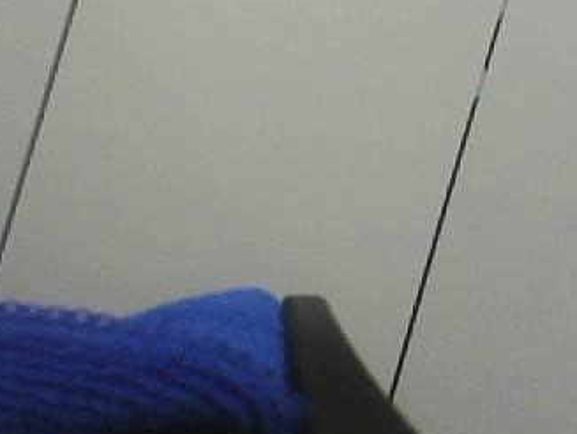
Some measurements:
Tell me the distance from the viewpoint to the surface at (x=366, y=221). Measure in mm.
738 mm.
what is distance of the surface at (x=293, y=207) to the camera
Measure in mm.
The depth is 742 mm.
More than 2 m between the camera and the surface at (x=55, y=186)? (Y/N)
N
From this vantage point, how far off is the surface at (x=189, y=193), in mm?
It's about 747 mm away.
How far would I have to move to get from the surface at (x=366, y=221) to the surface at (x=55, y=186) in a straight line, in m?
Around 0.267 m, point to point.
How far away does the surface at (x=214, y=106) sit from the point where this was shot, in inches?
Roughly 29.0 in.
